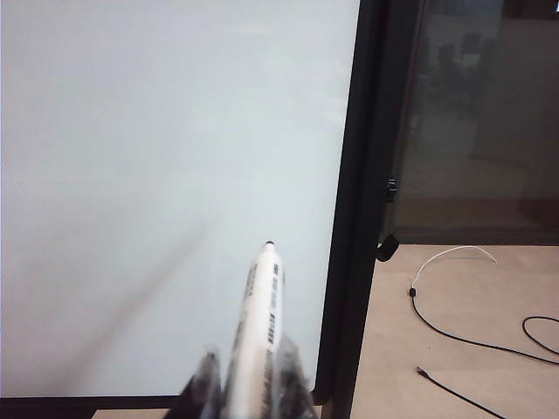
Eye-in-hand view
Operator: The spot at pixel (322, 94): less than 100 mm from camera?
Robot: No.
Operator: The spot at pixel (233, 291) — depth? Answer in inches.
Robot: 13.5 in.
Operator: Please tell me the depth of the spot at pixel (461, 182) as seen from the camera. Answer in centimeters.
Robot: 206.2 cm.
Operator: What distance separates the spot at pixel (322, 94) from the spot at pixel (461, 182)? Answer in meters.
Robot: 1.985 m.
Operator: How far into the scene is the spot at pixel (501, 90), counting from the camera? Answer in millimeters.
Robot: 1874 mm.
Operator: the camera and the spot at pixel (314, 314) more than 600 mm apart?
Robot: No.
